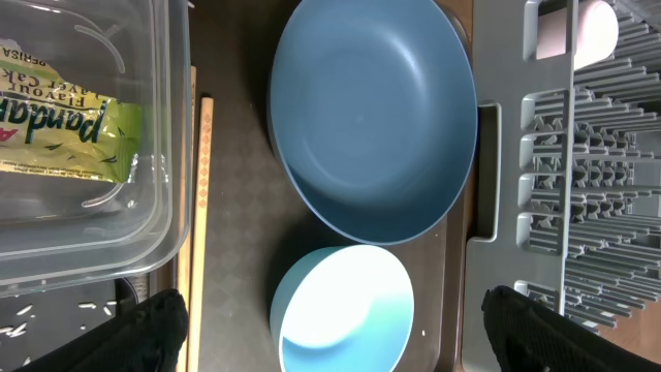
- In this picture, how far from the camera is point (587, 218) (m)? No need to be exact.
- 0.54 m.
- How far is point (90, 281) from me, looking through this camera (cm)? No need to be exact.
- 19 cm.
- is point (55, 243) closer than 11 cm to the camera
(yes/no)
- No.
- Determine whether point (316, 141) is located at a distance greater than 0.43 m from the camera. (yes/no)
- No.
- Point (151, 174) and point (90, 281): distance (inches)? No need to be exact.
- 3 in.
